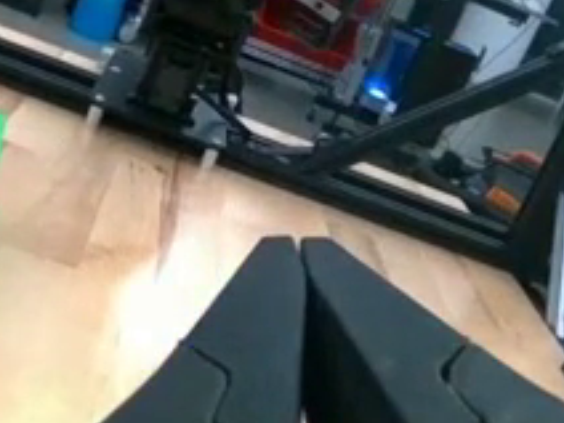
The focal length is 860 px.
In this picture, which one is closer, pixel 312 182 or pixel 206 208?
pixel 206 208

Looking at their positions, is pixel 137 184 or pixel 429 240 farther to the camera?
pixel 429 240

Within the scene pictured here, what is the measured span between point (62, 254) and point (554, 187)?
0.484m

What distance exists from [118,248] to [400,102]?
4164mm

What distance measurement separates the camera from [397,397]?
69 millimetres

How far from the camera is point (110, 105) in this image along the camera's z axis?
744 mm

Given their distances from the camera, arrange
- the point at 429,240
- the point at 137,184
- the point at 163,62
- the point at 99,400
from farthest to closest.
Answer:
the point at 429,240
the point at 163,62
the point at 137,184
the point at 99,400

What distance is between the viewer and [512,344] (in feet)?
2.256

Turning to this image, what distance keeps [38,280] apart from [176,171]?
25.7cm

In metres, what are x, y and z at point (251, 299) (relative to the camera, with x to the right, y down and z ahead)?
(-0.003, 0.009, 0.087)

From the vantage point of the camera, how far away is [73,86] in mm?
759

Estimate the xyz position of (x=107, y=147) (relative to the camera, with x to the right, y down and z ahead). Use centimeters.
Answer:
(-14.6, -5.4, 70.8)

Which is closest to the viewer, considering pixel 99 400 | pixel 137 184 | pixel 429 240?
pixel 99 400

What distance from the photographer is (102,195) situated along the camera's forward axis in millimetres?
618

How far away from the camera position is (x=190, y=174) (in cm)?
72.9

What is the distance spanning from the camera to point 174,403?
6.6 centimetres

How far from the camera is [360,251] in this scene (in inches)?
28.75

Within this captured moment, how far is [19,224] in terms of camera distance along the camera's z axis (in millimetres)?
530

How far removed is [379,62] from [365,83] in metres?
0.141

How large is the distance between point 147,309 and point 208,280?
0.245 feet

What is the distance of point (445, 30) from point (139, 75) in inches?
151.36

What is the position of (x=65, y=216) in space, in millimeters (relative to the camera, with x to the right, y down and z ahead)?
(-144, 3, 563)

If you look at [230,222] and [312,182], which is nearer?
[230,222]
